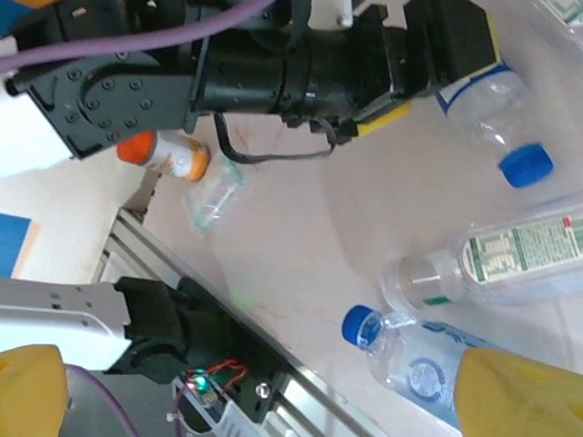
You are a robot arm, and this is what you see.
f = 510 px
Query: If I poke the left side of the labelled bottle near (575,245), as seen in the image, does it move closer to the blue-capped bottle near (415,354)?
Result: no
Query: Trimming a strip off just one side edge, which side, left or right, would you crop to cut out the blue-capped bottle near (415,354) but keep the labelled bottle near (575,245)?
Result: left
